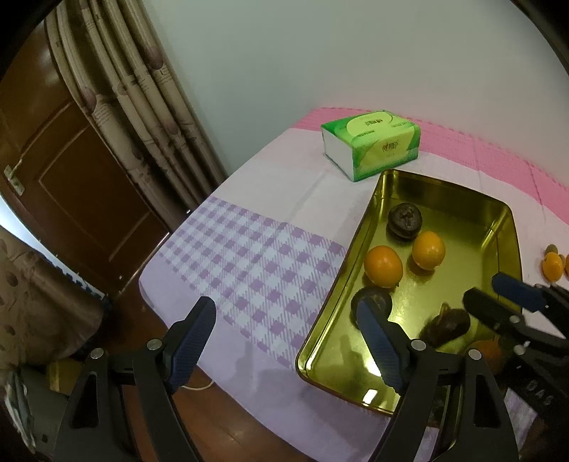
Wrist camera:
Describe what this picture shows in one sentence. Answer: A black gripper reaches over a shiny gold-coloured tray holding round orange items and dark items, on a table with a green and white box, with a curtain and a brown door in the background.
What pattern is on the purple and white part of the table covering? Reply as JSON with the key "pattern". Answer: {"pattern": "checked"}
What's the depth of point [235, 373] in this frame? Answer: 18.8 centimetres or so.
